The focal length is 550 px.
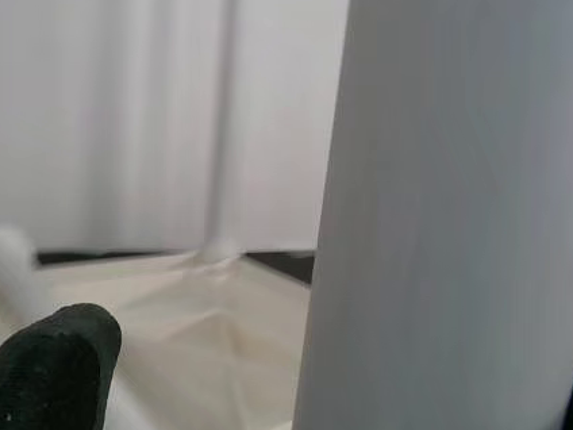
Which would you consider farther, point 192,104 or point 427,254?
point 192,104

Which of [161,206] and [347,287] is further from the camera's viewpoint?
[161,206]

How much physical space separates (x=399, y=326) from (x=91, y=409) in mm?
48

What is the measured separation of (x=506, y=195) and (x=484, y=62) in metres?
0.015

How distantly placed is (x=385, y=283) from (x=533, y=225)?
0.059 ft

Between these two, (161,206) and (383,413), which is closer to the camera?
(383,413)

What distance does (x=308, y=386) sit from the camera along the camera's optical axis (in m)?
0.080

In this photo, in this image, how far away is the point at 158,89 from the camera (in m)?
0.713

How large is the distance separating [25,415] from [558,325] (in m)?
0.065

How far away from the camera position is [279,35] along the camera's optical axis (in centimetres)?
74.9

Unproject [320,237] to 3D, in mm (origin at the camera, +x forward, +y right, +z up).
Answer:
(80, 5, -3)

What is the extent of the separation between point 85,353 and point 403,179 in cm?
5.2

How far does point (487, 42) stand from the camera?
6.5 cm

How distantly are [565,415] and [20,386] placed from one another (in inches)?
2.80

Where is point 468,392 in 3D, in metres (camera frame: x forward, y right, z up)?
(0.067, 0.022, -0.022)

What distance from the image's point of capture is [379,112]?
7.1cm

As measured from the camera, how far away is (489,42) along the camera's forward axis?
0.212 ft

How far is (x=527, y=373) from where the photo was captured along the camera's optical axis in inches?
2.63

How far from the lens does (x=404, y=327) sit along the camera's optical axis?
0.068m

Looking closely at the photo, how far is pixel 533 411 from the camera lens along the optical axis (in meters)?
0.068

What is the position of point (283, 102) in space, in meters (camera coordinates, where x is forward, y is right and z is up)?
(0.772, -0.006, 0.154)
